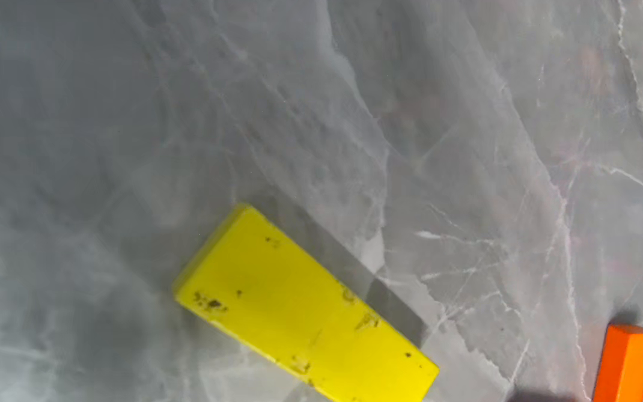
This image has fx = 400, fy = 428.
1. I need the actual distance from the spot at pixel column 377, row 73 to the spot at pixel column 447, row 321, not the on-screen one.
The distance separating the spot at pixel column 377, row 73 and the spot at pixel column 447, row 321 is roughly 9.4 cm.
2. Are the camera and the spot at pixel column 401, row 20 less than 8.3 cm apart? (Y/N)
N
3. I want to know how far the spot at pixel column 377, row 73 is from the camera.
The distance from the camera to the spot at pixel column 377, row 73 comes out to 13.6 cm.
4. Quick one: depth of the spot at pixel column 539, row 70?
Looking through the camera, the spot at pixel column 539, row 70 is about 16.3 cm away.
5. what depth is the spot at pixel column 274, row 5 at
Measured from the camera, the spot at pixel column 274, row 5 is 12.4 cm away.
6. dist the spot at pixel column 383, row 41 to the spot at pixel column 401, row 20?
Taking depth into account, the spot at pixel column 383, row 41 and the spot at pixel column 401, row 20 are 1.0 cm apart.
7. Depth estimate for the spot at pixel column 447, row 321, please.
The depth at the spot at pixel column 447, row 321 is 15.6 cm.
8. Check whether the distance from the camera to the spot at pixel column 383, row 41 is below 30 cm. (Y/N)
Y
